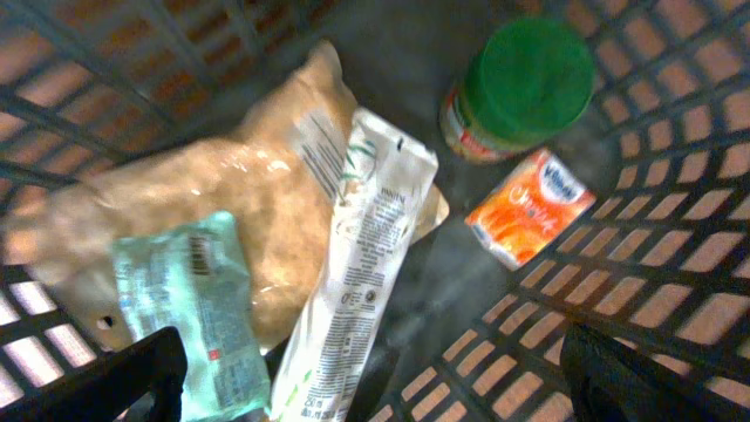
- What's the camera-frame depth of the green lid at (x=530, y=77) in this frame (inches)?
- 8.1 in
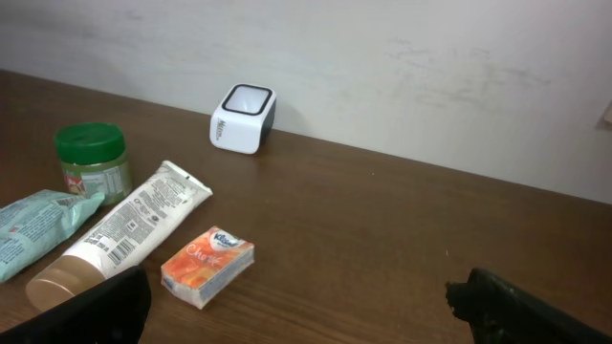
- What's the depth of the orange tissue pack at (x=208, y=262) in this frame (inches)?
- 11.2 in
